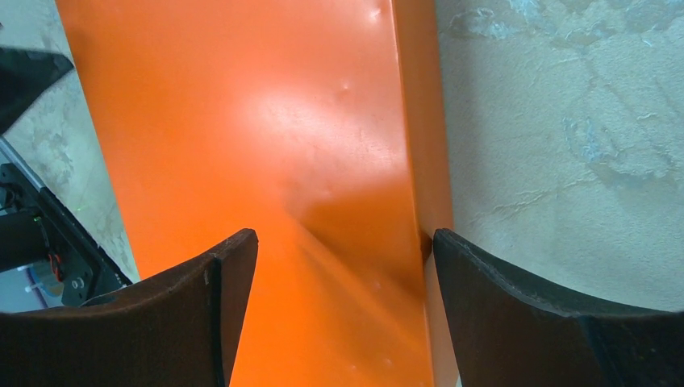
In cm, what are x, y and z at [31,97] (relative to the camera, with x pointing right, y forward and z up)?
(-21.6, 23.6, 7.0)

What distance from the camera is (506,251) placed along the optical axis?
0.623 feet

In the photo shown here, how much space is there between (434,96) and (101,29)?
177mm

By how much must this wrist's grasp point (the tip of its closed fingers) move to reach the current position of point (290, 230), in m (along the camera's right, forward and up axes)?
(-0.024, 0.008, 0.001)

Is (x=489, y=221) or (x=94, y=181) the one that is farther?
(x=94, y=181)

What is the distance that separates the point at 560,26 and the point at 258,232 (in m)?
0.168

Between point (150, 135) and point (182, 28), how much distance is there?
0.060m

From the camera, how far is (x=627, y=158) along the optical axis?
0.156 metres

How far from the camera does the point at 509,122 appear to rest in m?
0.174

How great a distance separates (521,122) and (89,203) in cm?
42.6

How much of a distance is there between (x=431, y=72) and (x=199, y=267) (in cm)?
12.8

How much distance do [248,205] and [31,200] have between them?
42.1 centimetres

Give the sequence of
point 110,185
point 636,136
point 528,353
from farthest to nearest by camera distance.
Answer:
1. point 110,185
2. point 636,136
3. point 528,353

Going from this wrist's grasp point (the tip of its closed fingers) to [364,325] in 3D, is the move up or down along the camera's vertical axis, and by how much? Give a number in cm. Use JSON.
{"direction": "down", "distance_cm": 4.0}

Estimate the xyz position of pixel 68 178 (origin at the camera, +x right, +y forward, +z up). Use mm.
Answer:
(-313, 388, 23)

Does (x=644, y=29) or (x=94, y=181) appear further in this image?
(x=94, y=181)

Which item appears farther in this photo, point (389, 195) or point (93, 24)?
point (93, 24)

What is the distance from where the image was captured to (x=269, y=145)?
0.151m

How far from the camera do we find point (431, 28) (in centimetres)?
16.7

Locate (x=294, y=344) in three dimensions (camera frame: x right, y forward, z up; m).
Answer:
(-0.027, 0.174, -0.073)

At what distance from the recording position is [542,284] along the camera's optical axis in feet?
0.287

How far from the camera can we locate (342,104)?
13.1cm

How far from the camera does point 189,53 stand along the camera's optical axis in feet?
0.523

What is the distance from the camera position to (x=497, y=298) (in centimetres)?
8.8

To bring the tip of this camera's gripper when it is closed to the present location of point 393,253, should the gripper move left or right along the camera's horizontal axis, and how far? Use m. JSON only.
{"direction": "right", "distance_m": 0.019}

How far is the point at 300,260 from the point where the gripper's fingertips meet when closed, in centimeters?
2.6

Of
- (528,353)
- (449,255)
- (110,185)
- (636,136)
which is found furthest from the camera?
(110,185)
